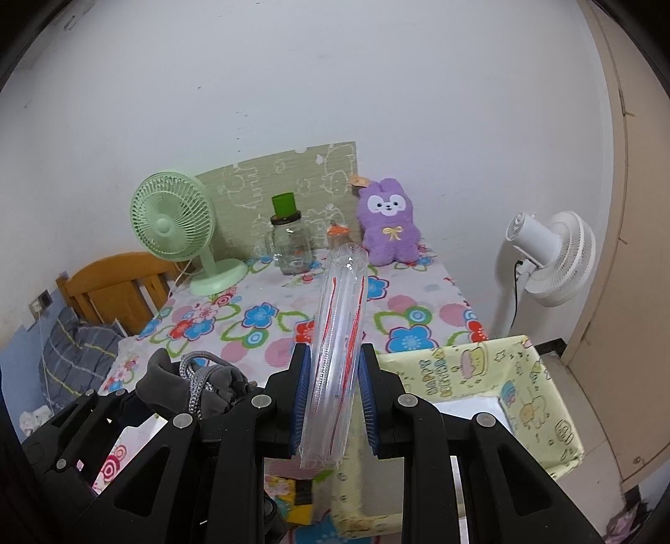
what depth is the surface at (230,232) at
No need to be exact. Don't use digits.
Seventy-one centimetres.
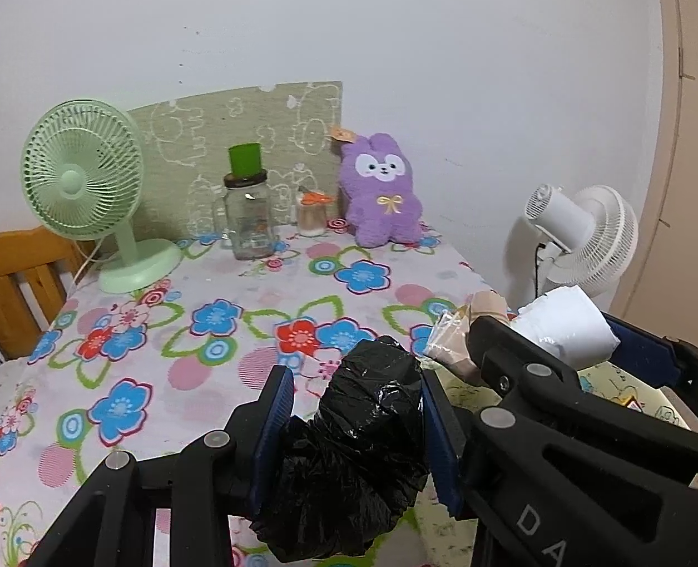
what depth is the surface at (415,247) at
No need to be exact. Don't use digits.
Fifty-nine centimetres.
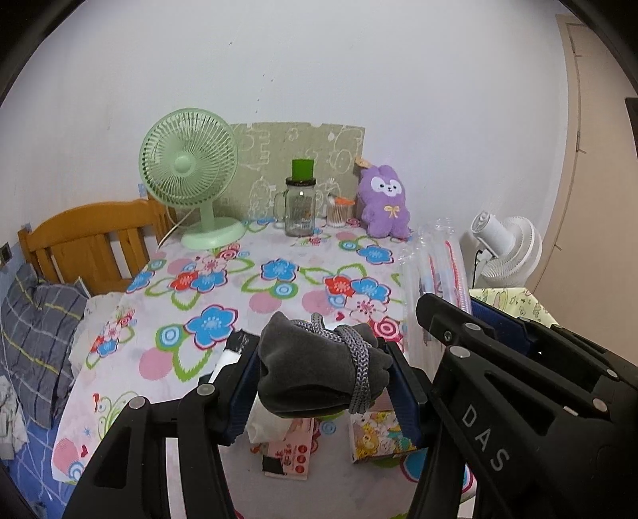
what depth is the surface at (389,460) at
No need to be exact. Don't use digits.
Nineteen centimetres.
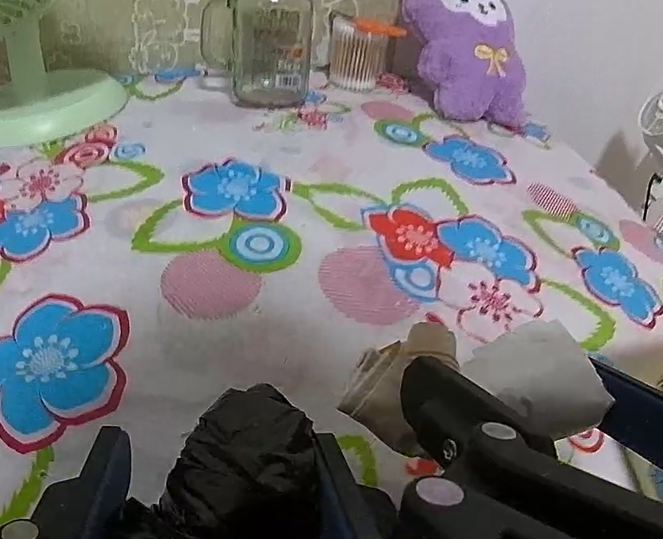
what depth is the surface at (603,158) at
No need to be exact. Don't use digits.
Seventy-nine centimetres.
